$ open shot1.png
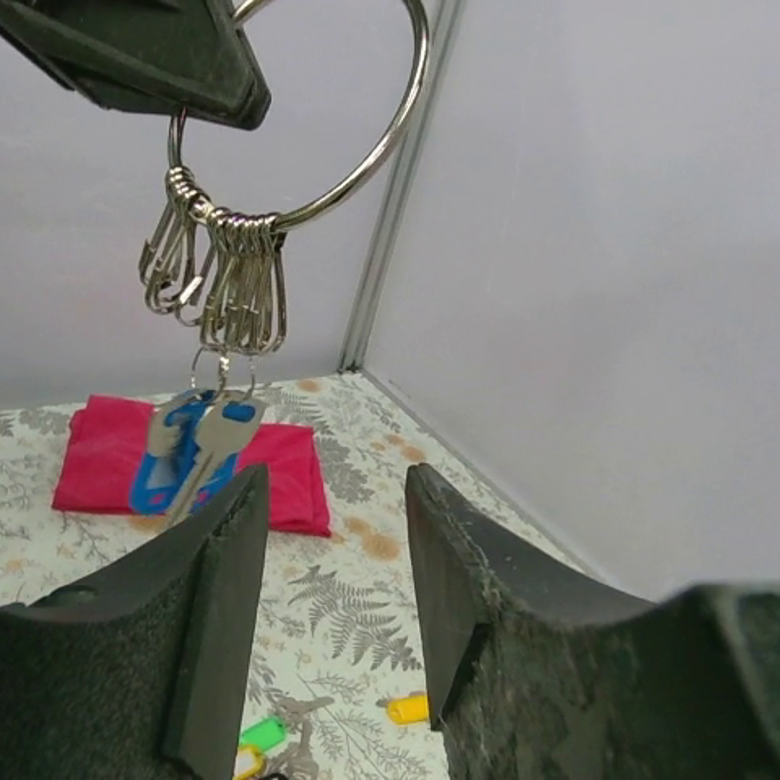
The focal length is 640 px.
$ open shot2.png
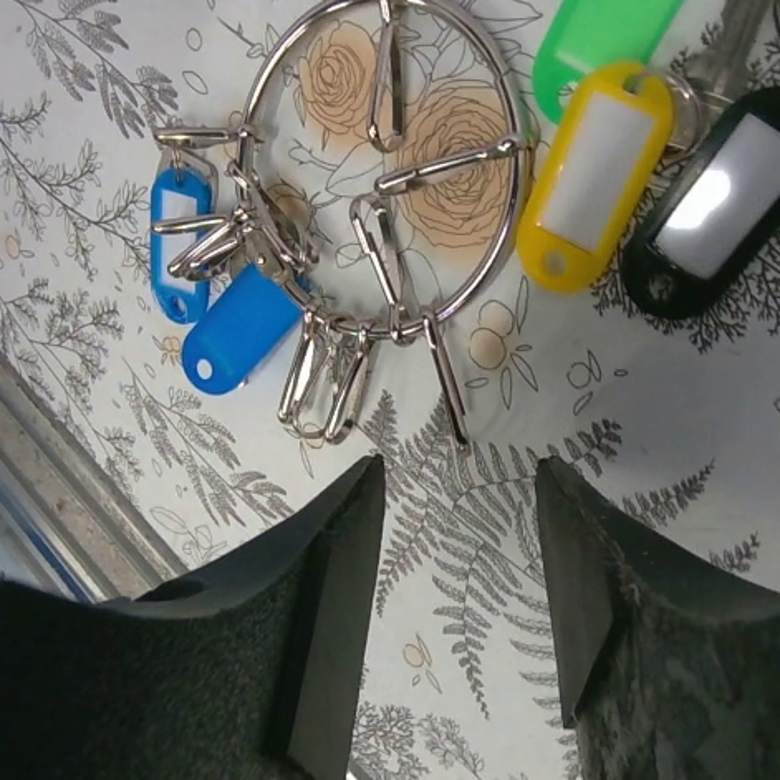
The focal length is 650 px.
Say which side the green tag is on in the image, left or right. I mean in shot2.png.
right
